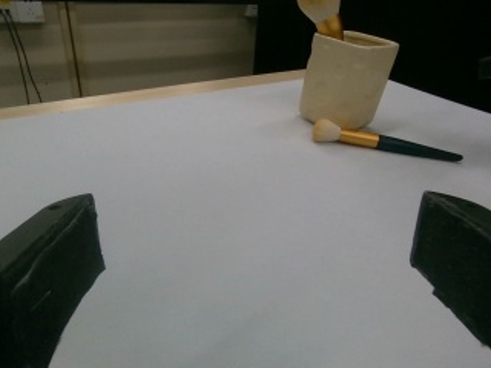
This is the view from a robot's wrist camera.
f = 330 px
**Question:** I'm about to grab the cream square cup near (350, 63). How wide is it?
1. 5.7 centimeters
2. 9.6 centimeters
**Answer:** 2.

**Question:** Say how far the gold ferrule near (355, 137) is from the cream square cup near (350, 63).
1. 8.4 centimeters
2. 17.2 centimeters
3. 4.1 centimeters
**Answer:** 1.

